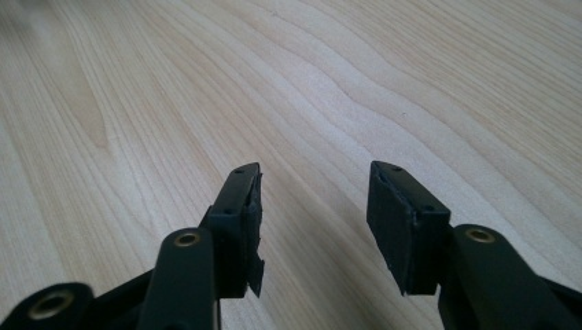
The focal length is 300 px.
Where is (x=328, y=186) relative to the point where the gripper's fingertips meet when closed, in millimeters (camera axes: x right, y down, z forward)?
(7, 2, 13)

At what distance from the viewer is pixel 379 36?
152mm

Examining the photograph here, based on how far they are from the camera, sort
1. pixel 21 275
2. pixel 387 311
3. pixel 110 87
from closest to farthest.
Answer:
pixel 387 311 → pixel 21 275 → pixel 110 87

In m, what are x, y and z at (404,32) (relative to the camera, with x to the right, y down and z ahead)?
(0.058, -0.067, 0.151)

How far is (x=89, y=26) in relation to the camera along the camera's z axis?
0.588 feet

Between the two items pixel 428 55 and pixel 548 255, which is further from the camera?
pixel 428 55

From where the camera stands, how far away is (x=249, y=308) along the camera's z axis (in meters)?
0.111

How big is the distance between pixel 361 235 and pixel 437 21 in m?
0.117

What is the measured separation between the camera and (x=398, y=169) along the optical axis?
9.0 cm

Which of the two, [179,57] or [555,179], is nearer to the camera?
[555,179]

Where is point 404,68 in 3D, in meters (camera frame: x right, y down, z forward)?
(0.055, -0.046, 0.143)

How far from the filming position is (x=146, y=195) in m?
0.133

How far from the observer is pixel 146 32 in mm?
172

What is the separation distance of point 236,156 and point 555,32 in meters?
0.161

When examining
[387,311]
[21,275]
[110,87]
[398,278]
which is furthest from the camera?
[110,87]

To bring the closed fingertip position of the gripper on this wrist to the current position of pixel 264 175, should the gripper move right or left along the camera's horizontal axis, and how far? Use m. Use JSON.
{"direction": "left", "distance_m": 0.020}

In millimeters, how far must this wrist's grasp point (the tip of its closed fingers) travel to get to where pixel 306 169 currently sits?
18

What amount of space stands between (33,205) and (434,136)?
18.5cm

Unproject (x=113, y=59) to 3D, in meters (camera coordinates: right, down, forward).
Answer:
(-0.100, -0.059, 0.167)

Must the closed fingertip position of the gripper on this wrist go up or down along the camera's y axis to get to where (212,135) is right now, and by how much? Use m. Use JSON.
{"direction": "up", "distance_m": 0.020}

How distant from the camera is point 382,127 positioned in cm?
13.3

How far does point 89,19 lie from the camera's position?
0.181m

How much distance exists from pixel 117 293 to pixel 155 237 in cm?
6.9

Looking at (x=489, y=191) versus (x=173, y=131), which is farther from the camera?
(x=173, y=131)

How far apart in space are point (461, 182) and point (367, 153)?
0.128 ft

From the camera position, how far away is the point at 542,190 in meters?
0.115

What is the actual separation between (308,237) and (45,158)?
0.444ft
